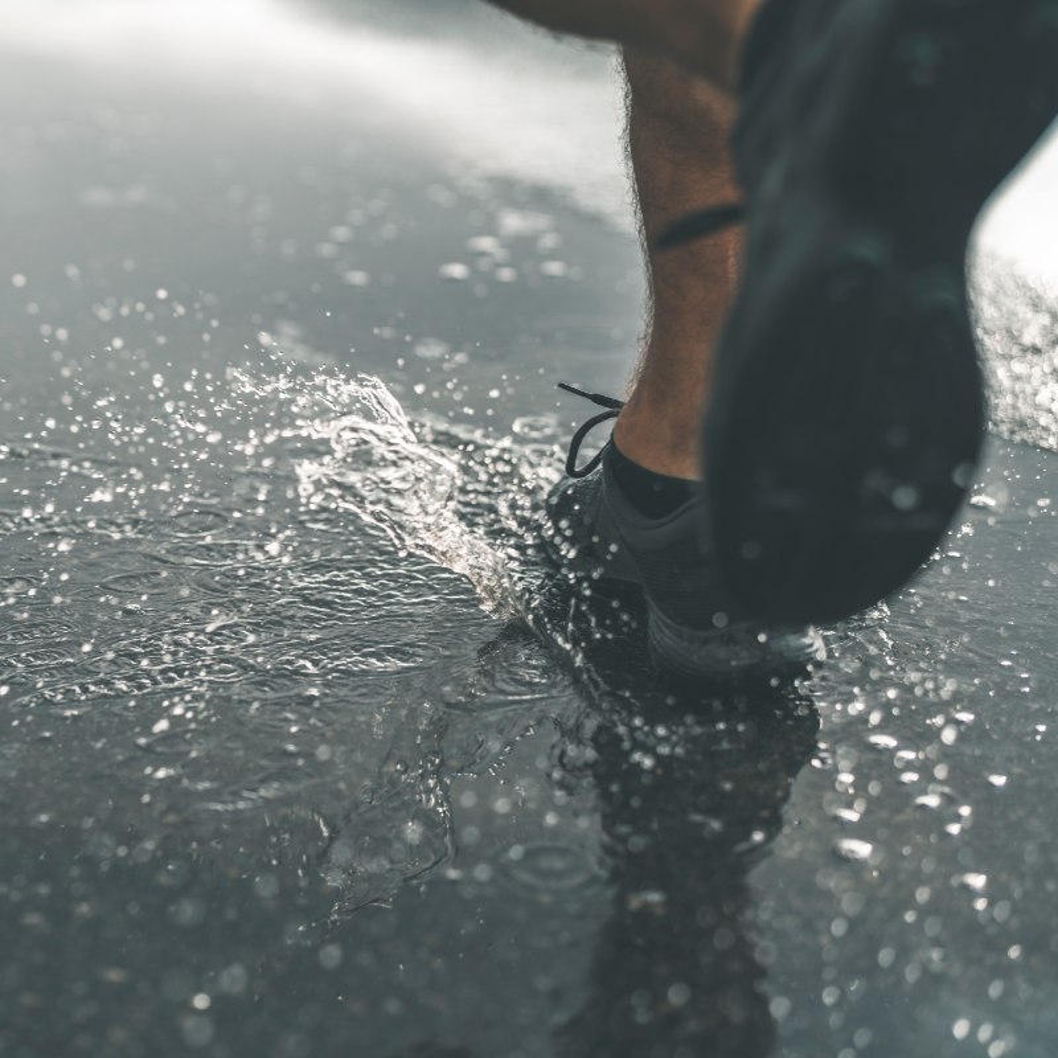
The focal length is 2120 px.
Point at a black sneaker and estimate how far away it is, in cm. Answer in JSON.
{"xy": [663, 573], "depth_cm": 126.5}
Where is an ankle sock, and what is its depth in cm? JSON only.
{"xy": [648, 486], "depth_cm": 131.6}
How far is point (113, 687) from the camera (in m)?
1.24
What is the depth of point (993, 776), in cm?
120.3
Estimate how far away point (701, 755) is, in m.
1.20
